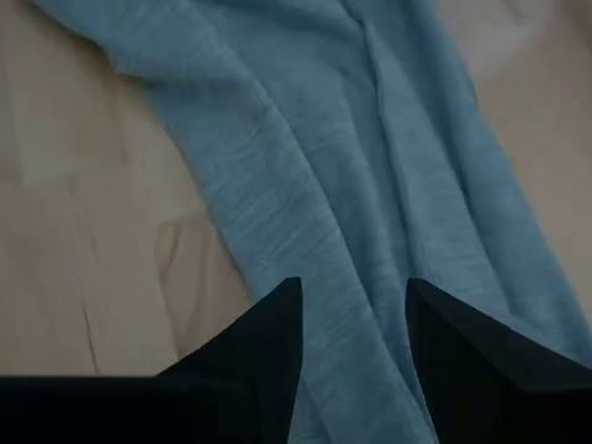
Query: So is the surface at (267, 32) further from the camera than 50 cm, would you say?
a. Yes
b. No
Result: b. No
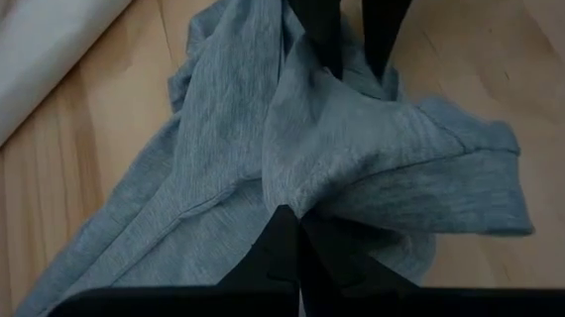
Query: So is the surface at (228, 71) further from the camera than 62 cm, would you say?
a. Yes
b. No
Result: b. No
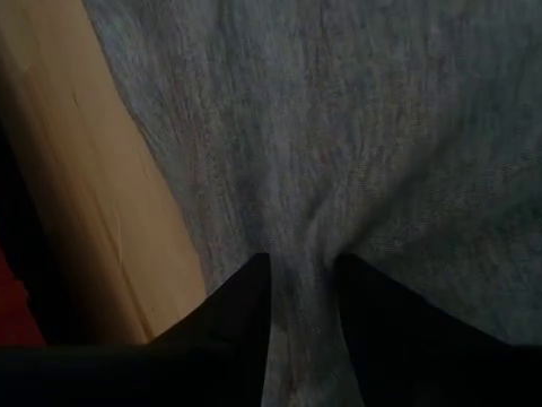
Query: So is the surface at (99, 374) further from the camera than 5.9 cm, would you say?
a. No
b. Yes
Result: a. No
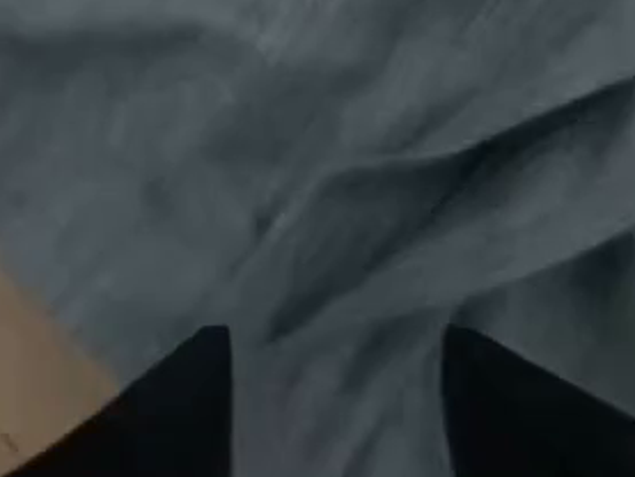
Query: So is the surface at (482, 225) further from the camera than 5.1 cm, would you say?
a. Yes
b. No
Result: a. Yes
